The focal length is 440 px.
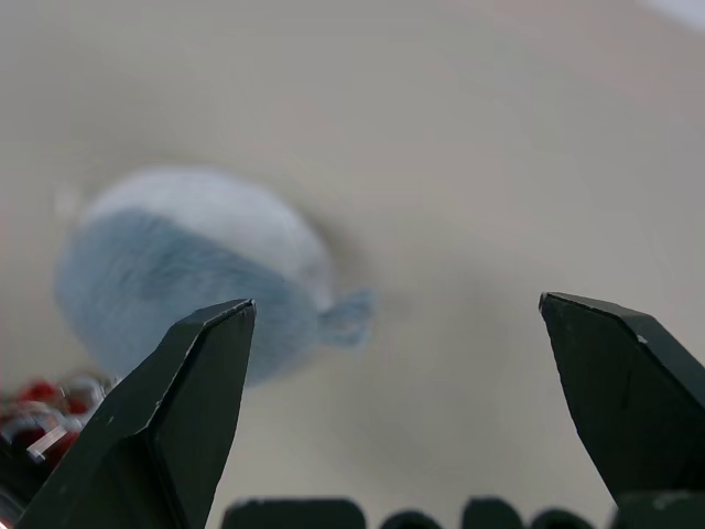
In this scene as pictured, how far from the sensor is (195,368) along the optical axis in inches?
2.76

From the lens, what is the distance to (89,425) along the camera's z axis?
0.060m

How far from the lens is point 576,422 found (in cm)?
8.9

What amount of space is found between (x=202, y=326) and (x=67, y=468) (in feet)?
0.097

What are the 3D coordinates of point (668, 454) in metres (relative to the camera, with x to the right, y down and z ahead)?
(0.049, 0.029, 0.065)

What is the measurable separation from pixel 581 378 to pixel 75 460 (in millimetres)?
88

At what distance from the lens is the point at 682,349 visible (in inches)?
2.76

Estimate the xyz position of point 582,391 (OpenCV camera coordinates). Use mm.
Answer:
(48, 26, 87)

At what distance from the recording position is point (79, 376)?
170 millimetres

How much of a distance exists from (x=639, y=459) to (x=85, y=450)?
8.4cm

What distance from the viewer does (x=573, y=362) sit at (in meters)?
0.091

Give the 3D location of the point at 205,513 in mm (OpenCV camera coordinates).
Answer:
(-24, 42, 72)

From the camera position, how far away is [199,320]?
0.082m

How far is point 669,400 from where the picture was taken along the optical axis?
65 millimetres

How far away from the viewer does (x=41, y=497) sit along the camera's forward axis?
5.4cm
